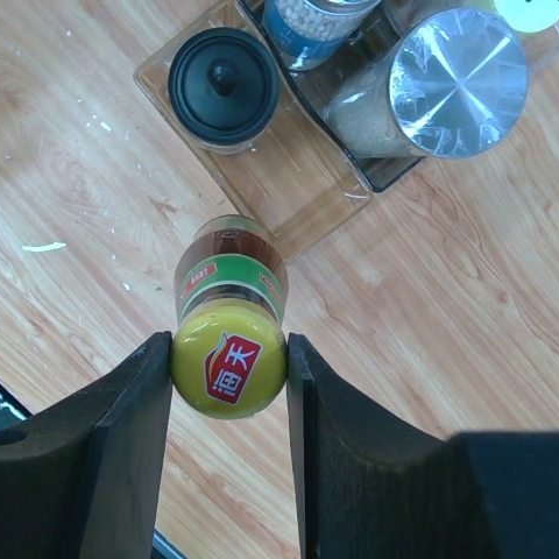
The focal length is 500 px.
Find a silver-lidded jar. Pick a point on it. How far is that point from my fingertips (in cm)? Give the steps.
Where the fingertips would meet: at (230, 342), depth ~ 14.9 cm
Silver-lidded jar: at (434, 99), depth ~ 23.7 cm
Forward = object depth - fingertip depth = 23.7 - 14.9 = 8.8 cm
Right of the fingertips ~ 9.4 cm
Down from the fingertips ~ -10.3 cm
Distance = sqrt(forward**2 + right**2 + down**2) = sqrt(8.8**2 + 9.4**2 + (-10.3)**2) = 16.5 cm
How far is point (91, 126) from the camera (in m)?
0.381
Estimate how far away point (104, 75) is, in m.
0.374
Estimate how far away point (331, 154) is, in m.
0.392
